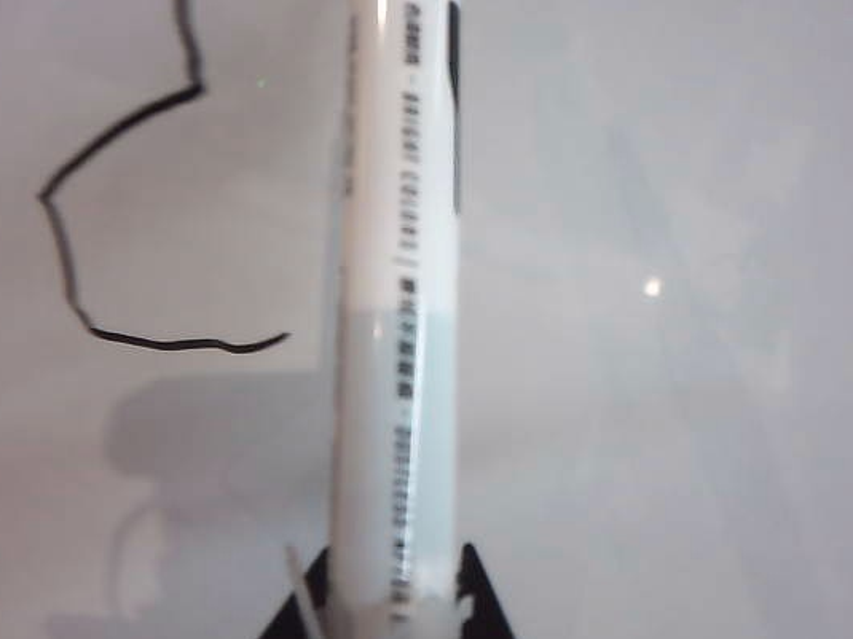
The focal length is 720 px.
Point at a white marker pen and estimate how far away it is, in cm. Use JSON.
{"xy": [391, 537], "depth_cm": 8.2}
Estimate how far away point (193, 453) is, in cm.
22.1
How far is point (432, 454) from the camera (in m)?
0.085
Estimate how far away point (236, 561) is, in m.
0.243
